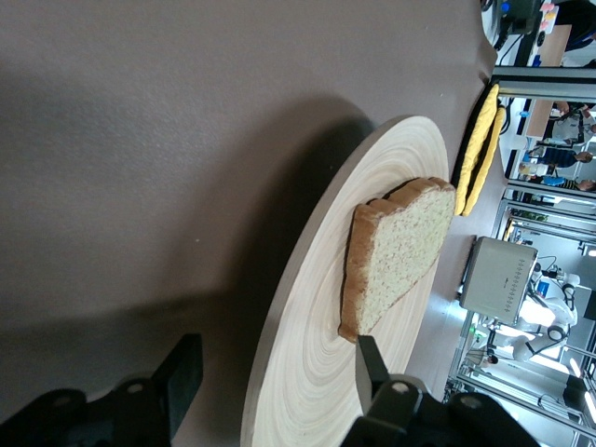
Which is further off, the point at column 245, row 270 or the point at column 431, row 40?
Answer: The point at column 431, row 40.
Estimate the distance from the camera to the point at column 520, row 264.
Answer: 110 centimetres.
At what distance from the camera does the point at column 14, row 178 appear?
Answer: 10 centimetres.
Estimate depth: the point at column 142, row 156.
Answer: 13 centimetres.
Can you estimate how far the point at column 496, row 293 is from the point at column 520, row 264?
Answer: 11 centimetres.
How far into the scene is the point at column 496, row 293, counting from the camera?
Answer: 113 centimetres.
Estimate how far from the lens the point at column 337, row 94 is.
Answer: 23 centimetres.
